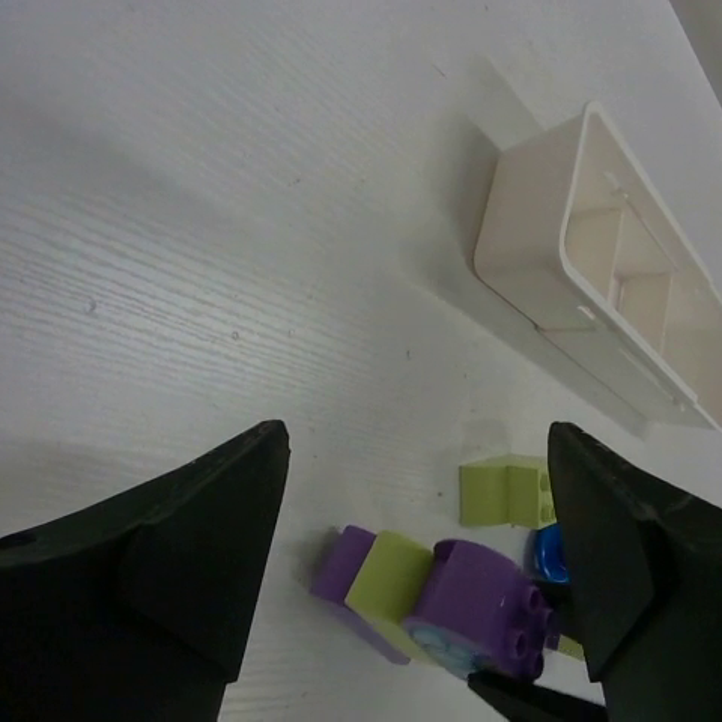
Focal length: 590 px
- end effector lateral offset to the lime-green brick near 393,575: 1.4 cm left
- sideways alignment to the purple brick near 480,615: 1.7 cm right
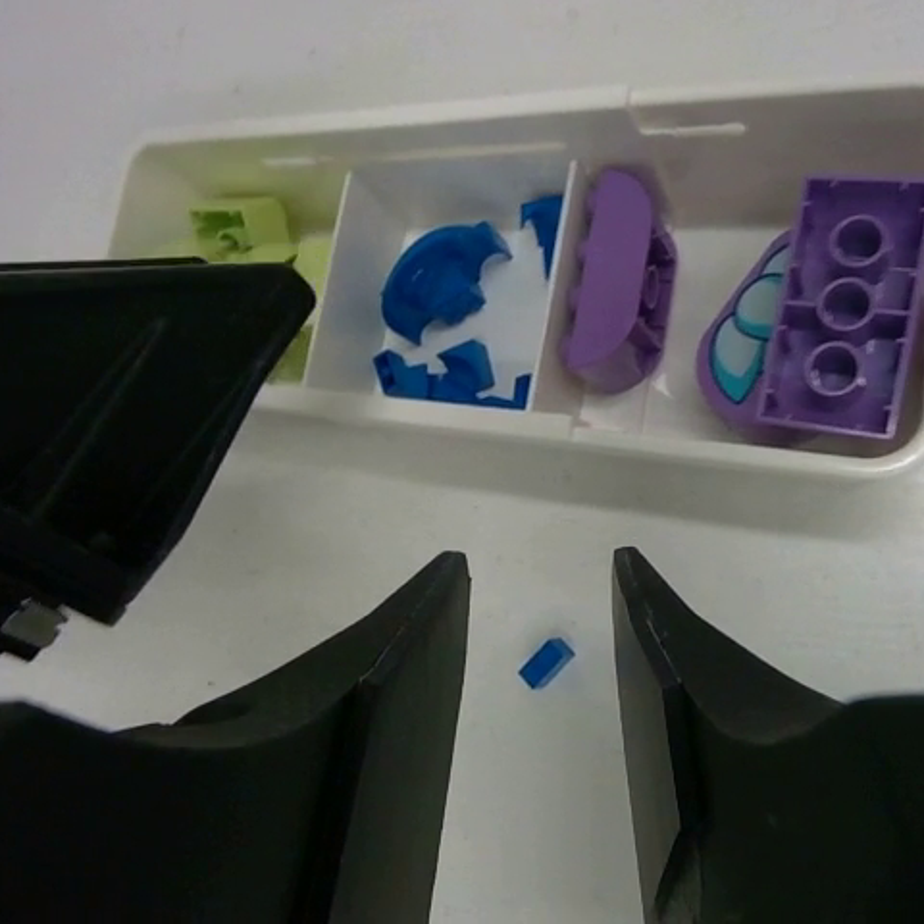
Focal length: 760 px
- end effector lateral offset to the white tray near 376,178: 6.0 cm left
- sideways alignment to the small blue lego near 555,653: 0.2 cm right
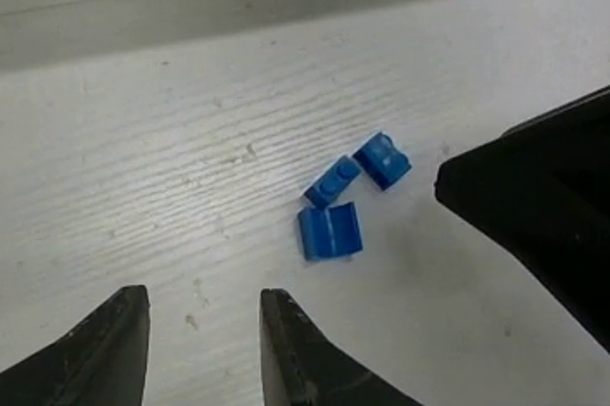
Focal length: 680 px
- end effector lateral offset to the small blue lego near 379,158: 5.1 cm right
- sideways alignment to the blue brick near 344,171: 3.9 cm right
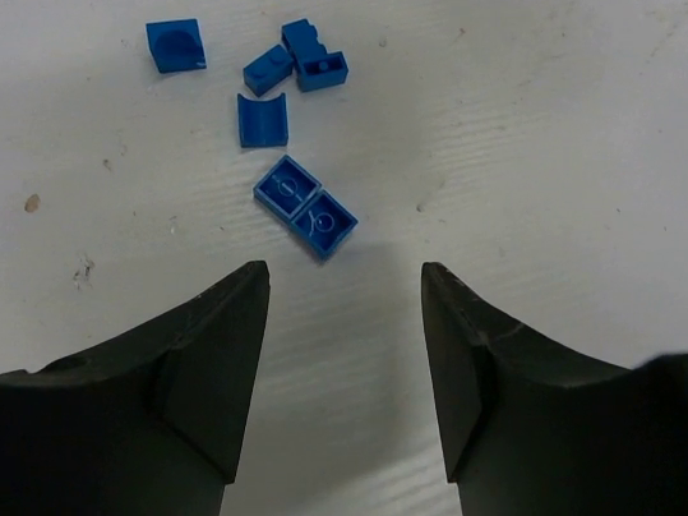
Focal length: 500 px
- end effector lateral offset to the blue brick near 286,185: 2.1 cm left
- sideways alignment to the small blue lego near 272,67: 2.7 cm left
